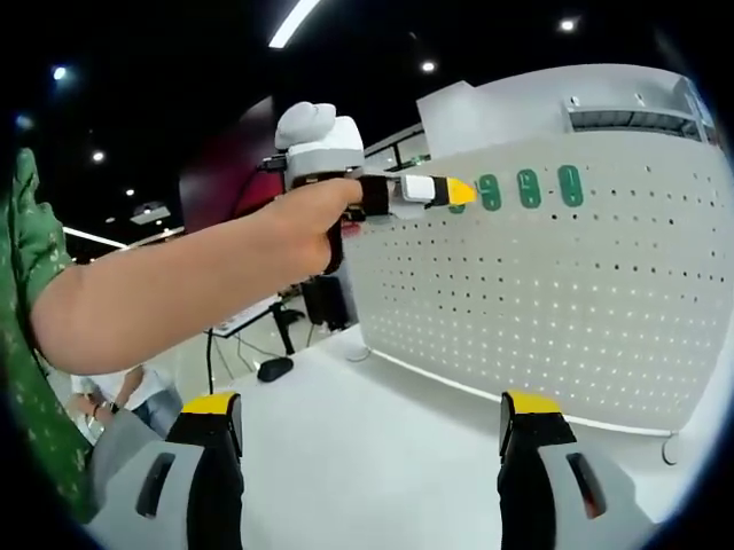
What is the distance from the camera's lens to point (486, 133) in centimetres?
204.9

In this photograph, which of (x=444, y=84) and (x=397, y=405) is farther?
(x=444, y=84)

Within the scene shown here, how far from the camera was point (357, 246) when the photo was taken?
493mm

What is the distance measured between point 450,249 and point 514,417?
278 mm

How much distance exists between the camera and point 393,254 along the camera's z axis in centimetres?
41.8

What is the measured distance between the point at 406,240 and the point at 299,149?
0.25 m

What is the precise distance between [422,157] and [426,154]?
0.09 metres

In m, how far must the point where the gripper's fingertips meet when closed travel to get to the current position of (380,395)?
0.32

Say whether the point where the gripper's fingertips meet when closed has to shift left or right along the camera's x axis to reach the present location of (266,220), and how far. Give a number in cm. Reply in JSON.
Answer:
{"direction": "left", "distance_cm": 8.2}

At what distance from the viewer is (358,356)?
22.21 inches

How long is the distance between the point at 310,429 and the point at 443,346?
267 millimetres

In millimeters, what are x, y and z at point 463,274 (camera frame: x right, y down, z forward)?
(130, -14, 321)

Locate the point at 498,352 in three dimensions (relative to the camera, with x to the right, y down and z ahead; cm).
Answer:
(18.4, 9.9, 30.7)

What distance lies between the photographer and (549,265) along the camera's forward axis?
221 mm

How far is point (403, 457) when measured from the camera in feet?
0.87

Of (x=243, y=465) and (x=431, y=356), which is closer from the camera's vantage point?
(x=243, y=465)

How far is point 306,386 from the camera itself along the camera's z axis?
1.546 feet

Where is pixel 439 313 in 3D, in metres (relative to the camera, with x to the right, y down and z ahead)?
(0.110, 0.047, 0.375)

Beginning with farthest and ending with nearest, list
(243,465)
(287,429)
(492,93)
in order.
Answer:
(492,93)
(287,429)
(243,465)

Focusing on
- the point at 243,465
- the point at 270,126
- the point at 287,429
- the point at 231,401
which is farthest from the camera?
the point at 270,126

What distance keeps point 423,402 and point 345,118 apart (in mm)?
412

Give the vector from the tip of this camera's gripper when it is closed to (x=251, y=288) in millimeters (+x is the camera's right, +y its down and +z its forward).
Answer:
(-94, -53, 27)

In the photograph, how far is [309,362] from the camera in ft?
1.89

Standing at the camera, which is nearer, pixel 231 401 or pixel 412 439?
pixel 231 401

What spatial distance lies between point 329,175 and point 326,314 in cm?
254.7

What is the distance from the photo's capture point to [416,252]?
37.5cm

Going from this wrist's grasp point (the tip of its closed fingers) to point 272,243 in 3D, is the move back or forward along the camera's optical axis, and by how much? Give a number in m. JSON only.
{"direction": "forward", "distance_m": 0.025}
